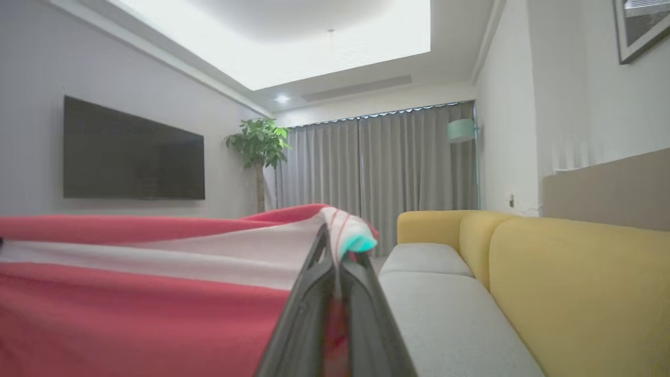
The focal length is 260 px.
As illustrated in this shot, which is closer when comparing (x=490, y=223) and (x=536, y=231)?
(x=536, y=231)

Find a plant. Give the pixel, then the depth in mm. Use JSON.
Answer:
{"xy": [257, 144], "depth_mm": 3295}

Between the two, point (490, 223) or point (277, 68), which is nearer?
point (490, 223)

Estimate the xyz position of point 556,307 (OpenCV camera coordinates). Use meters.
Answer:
(0.540, 0.237, 0.609)

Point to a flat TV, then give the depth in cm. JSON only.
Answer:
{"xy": [133, 157], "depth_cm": 214.3}

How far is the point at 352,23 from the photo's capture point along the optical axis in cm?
246.5

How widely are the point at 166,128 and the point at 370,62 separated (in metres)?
2.266

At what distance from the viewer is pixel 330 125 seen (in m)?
3.980

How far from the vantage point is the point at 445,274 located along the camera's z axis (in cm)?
144.0

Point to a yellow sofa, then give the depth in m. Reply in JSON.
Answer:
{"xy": [549, 283], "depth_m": 0.657}

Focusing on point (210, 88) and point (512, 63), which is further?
point (210, 88)

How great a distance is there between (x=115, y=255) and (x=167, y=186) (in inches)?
106.97

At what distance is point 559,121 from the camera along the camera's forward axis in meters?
1.405

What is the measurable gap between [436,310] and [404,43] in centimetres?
282.7

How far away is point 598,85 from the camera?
50.44 inches

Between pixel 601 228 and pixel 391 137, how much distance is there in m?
3.227

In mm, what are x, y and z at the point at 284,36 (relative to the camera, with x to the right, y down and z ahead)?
(-529, -1804, 2654)

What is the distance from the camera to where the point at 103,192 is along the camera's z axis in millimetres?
1927

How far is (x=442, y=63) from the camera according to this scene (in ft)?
9.729

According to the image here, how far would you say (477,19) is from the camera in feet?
7.358
